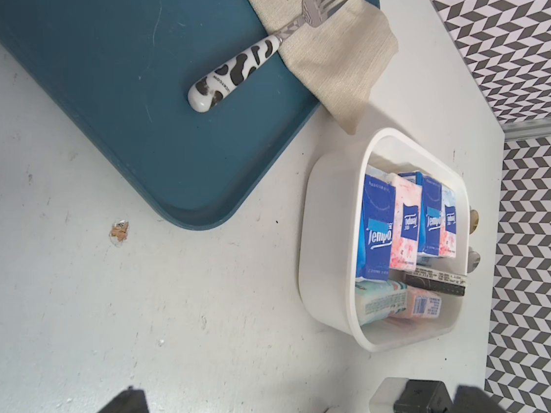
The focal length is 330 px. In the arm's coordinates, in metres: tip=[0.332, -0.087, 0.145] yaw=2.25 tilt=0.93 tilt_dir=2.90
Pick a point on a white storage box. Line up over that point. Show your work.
White storage box: pixel (315, 251)
Spot straight below the gripper: (111, 308)
Gap right in the picture ≈ 0.145 m
Gap up in the picture ≈ 0.020 m
Picture right, in the arm's axes = (cos(yaw), sin(yaw)) = (cos(2.25), sin(2.25)) = (-0.628, 0.778)
Picture up, in the arm's axes = (-sin(yaw), cos(yaw)) = (-0.778, -0.628)
Move = gap right * picture right + gap up * picture up = 0.145 * (-0.628, 0.778) + 0.020 * (-0.778, -0.628) = (-0.107, 0.100) m
Target = tip + move = (0.332, -0.087) + (-0.107, 0.100) = (0.225, 0.013) m
Length of the move = sqrt((-0.107)^2 + 0.100^2) = 0.146 m
Lined up already (within 0.02 m)? 0.146 >= 0.02, so no
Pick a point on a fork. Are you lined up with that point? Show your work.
Fork: pixel (275, 43)
Spot straight below the gripper: (111, 308)
Gap right in the picture ≈ 0.102 m
Gap up in the picture ≈ 0.166 m
Picture right, in the arm's axes = (cos(yaw), sin(yaw)) = (cos(2.25), sin(2.25)) = (-0.628, 0.778)
Picture up, in the arm's axes = (-sin(yaw), cos(yaw)) = (-0.778, -0.628)
Move = gap right * picture right + gap up * picture up = 0.102 * (-0.628, 0.778) + 0.166 * (-0.778, -0.628) = (-0.193, -0.025) m
Target = tip + move = (0.332, -0.087) + (-0.193, -0.025) = (0.139, -0.112) m
Length of the move = sqrt((-0.193)^2 + (-0.025)^2) = 0.195 m
Lined up (within 0.02 m)? 0.195 >= 0.02, so no
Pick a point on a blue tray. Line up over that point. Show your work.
Blue tray: pixel (102, 73)
Spot straight below the gripper: (111, 308)
Gap right in the picture ≈ -0.008 m
Gap up in the picture ≈ 0.119 m
Picture right, in the arm's axes = (cos(yaw), sin(yaw)) = (cos(2.25), sin(2.25)) = (-0.628, 0.778)
Picture up, in the arm's axes = (-sin(yaw), cos(yaw)) = (-0.778, -0.628)
Move = gap right * picture right + gap up * picture up = -0.008 * (-0.628, 0.778) + 0.119 * (-0.778, -0.628) = (-0.088, -0.081) m
Target = tip + move = (0.332, -0.087) + (-0.088, -0.081) = (0.244, -0.168) m
Length of the move = sqrt((-0.088)^2 + (-0.081)^2) = 0.120 m
Lined up already (within 0.02 m)? 0.120 >= 0.02, so no
